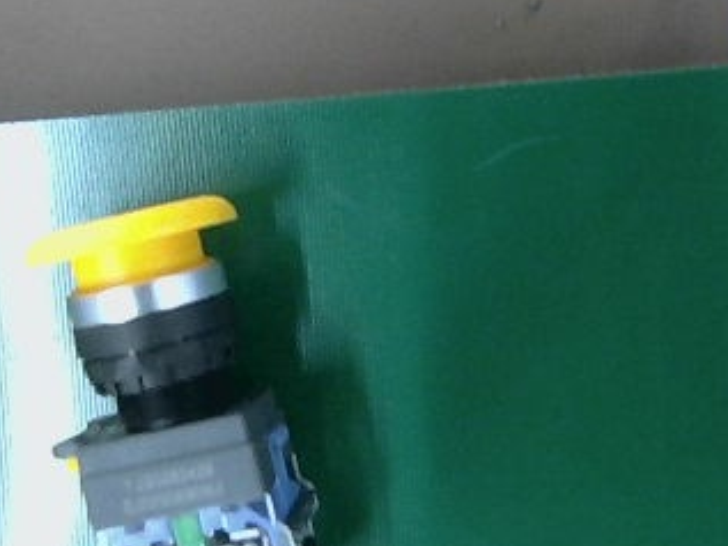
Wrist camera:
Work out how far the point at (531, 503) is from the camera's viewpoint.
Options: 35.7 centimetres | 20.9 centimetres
20.9 centimetres
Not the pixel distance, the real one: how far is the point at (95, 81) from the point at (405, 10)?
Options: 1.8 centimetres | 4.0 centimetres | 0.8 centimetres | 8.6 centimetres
8.6 centimetres
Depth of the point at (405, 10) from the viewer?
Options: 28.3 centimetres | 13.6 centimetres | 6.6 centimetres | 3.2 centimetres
28.3 centimetres
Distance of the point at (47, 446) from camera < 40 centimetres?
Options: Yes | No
Yes
